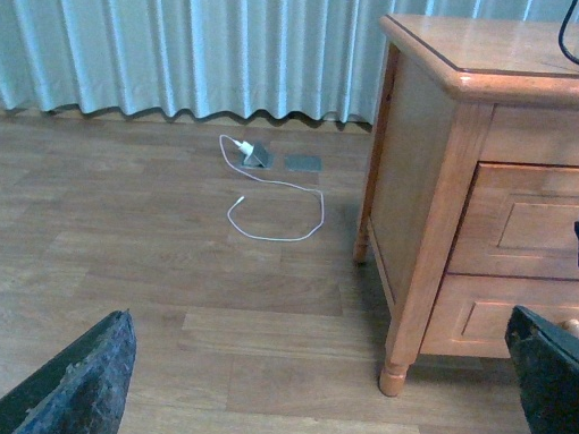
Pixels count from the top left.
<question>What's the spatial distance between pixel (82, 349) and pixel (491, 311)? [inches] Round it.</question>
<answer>25 inches</answer>
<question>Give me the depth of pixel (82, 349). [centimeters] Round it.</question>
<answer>8 centimeters</answer>
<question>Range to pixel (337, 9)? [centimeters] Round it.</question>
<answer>158 centimeters</answer>
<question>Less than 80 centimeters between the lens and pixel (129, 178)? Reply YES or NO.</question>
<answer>NO</answer>
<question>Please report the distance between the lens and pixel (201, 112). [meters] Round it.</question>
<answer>1.74 meters</answer>
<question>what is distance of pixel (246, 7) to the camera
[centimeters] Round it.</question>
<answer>157 centimeters</answer>
